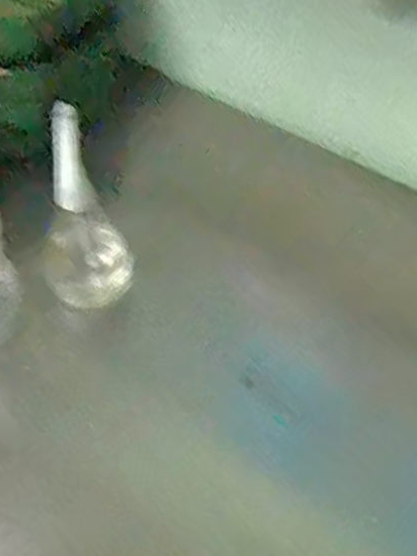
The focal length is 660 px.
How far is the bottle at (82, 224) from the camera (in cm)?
65.7
